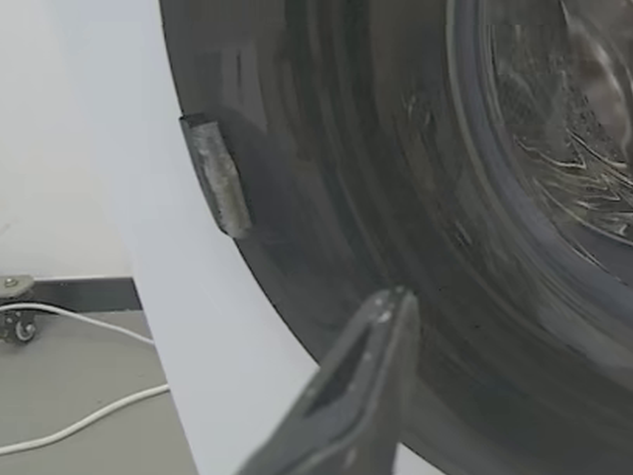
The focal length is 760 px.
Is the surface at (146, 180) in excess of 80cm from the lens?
no

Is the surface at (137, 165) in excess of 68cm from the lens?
no

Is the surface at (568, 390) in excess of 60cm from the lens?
no

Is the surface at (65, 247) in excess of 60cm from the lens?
yes

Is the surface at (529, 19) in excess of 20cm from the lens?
yes

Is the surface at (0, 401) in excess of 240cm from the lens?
no

